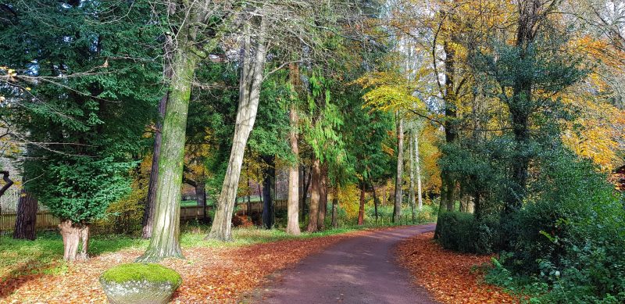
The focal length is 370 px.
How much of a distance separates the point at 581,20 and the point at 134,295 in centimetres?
1162

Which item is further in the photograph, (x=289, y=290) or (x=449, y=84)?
(x=449, y=84)

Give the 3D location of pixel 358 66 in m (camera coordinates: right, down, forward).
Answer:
(1.96, -3.68, 16.05)

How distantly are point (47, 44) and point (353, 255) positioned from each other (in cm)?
932

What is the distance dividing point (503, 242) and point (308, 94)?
1081 centimetres

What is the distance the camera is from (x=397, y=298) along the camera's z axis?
255 inches

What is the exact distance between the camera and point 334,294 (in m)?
6.67

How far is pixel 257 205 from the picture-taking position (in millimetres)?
32625

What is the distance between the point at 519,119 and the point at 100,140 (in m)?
9.79

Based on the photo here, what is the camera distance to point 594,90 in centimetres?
1138

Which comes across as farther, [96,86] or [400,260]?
[400,260]

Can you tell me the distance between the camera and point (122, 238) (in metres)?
13.7

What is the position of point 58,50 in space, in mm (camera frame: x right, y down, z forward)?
(-5521, -2205, 8141)

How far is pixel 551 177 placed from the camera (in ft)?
24.1

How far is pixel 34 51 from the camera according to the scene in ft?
26.6

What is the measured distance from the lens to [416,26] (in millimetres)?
12578

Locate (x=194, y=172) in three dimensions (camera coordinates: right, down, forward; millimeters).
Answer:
(-7580, 1310, 24172)

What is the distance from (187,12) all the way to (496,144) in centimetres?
760

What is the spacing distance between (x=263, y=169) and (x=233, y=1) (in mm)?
11062

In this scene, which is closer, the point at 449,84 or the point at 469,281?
the point at 469,281

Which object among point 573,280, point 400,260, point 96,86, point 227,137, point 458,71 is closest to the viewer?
point 573,280

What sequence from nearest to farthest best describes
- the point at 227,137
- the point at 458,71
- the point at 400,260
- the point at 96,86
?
the point at 96,86, the point at 400,260, the point at 458,71, the point at 227,137

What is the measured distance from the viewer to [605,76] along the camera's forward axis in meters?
10.4
